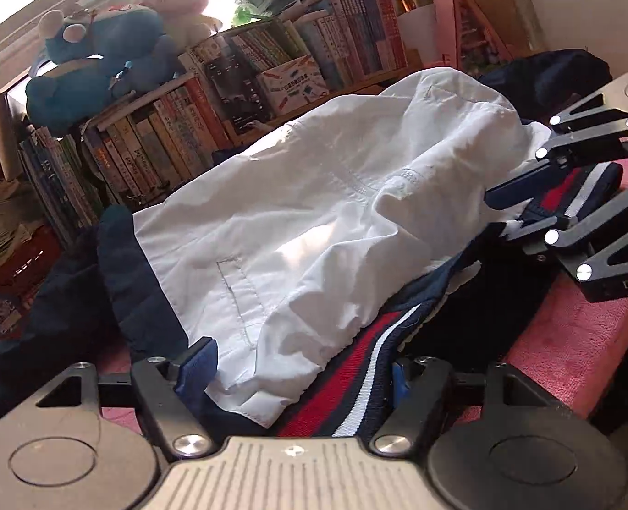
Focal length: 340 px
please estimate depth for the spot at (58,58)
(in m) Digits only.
0.422
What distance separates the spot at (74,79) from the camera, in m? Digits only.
0.434
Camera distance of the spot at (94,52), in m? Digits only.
0.437
